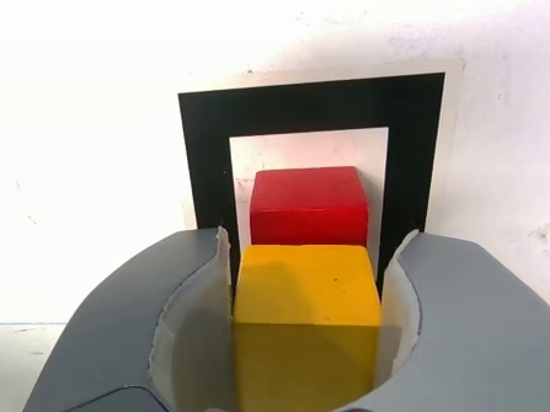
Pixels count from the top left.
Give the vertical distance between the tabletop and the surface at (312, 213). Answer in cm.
3.9
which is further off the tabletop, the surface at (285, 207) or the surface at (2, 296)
surface at (285, 207)
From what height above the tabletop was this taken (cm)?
18.9
